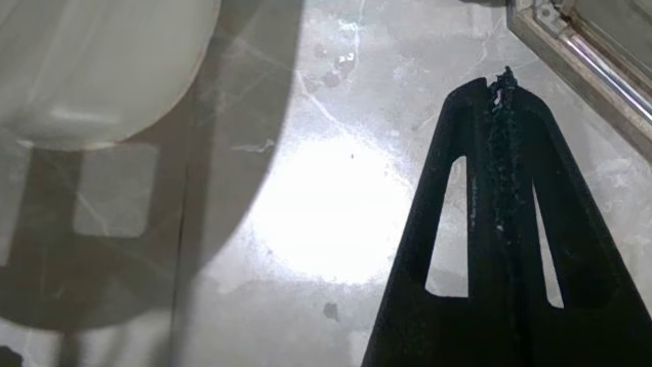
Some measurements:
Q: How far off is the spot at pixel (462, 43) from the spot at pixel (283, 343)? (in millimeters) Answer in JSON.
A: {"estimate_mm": 352}
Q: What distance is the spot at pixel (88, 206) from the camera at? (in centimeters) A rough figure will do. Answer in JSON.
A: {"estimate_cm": 71}
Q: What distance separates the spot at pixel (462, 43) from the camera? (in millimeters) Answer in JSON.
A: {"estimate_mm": 686}
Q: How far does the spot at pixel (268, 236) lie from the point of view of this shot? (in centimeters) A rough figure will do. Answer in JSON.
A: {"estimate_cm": 68}
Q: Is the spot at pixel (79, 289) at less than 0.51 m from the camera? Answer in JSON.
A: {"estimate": false}
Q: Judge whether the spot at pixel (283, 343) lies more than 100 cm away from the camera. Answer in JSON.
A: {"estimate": false}
